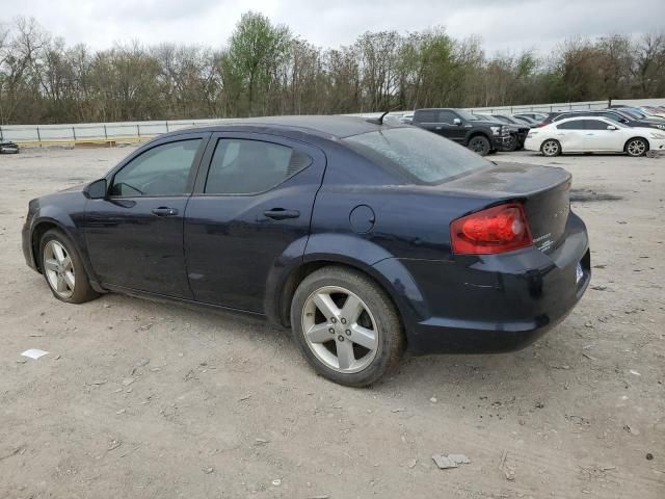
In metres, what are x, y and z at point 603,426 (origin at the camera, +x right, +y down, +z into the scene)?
(1.40, 0.92, 2.80)

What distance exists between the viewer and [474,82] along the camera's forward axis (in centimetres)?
5866

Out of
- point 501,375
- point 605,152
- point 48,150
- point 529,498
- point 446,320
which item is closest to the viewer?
point 529,498

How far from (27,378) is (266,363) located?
154 cm

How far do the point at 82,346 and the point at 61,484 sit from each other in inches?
63.5

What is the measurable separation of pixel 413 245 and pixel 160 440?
5.45 feet

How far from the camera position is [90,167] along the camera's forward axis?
773 inches

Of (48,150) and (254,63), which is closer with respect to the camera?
(48,150)

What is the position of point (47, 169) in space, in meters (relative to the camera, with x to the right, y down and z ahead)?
(-10.19, -2.84, 19.30)

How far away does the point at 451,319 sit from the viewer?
9.21ft

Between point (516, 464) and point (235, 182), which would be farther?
point (235, 182)

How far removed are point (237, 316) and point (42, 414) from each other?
1.27 meters

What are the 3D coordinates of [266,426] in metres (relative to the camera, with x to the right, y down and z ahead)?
(-0.36, 0.96, 2.91)

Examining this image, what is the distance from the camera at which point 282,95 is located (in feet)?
173

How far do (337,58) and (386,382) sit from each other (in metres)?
53.4

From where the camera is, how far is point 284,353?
374 cm

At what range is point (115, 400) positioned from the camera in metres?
3.21

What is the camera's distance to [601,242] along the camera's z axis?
256 inches

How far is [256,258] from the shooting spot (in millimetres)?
3410

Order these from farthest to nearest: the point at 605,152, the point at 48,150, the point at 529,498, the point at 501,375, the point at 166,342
the point at 48,150 > the point at 605,152 > the point at 166,342 > the point at 501,375 > the point at 529,498

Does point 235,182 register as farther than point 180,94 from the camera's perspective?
No

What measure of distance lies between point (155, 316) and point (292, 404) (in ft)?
6.15

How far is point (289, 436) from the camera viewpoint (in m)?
2.83
